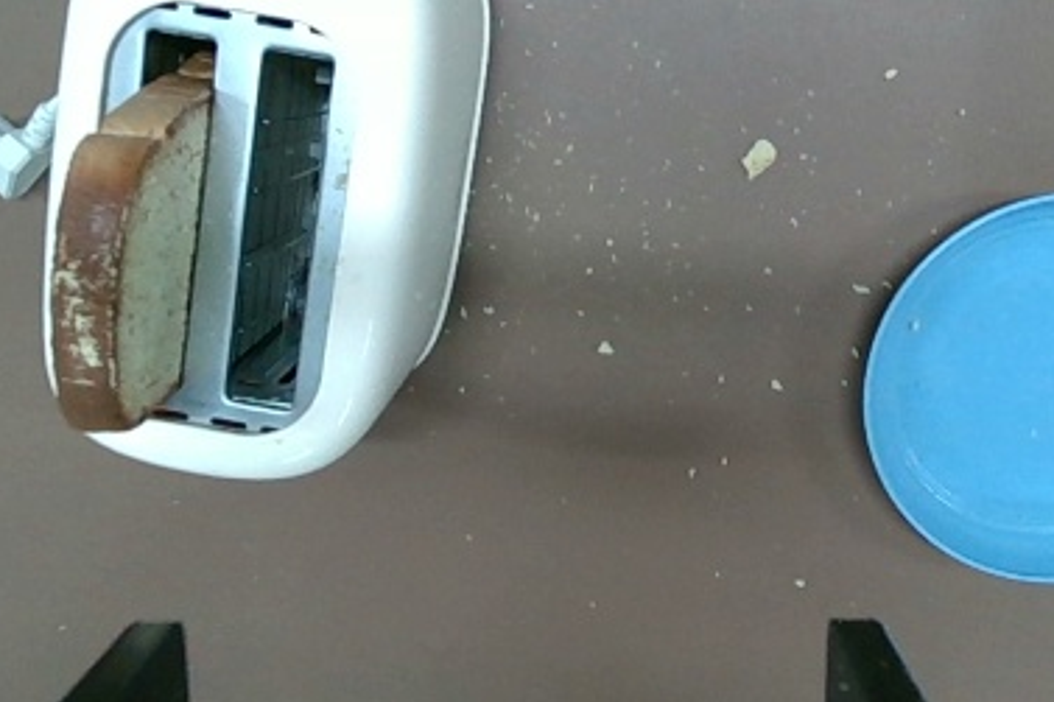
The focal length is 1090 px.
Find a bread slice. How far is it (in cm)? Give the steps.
Position in the image: (132, 191)
Edge pixels: (105, 429), (142, 87)
Apparent span = sqrt((142 - 105)**2 + (429 - 87)**2) = 344 px
True span ~ 10.9 cm
Distance = focal length * true span / apparent span = 1090 * 10.9 / 344 = 34.5 cm
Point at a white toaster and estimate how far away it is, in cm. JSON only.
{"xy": [336, 4], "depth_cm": 36.5}
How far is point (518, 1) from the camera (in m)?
0.520
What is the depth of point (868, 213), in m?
0.533
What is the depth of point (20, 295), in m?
0.552
